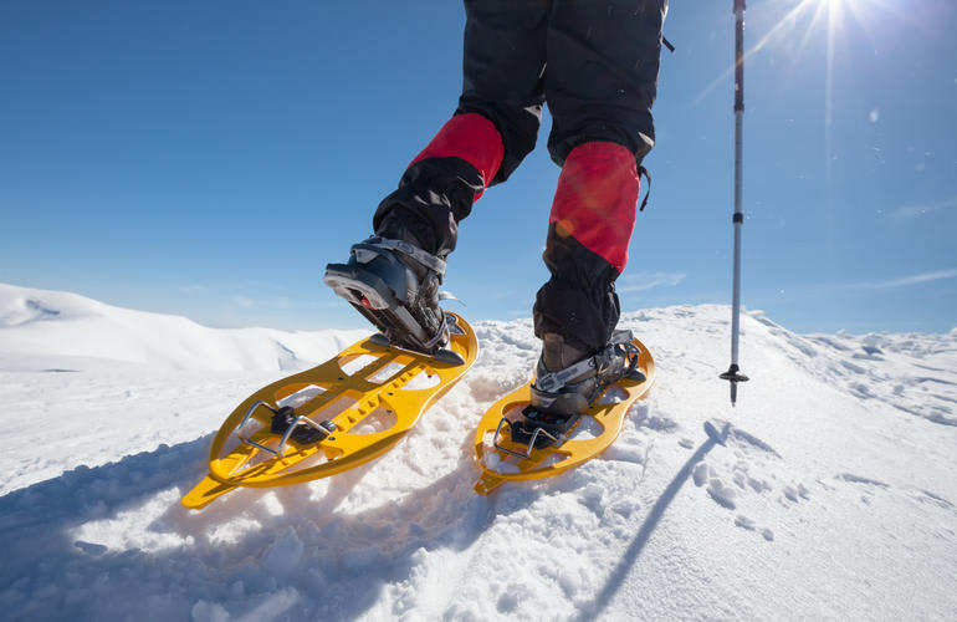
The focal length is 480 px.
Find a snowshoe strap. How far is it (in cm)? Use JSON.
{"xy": [412, 253], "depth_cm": 66.3}
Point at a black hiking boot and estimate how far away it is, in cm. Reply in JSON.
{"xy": [395, 291], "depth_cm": 65.3}
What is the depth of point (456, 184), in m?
0.744
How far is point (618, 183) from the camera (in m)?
0.658
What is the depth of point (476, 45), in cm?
82.1
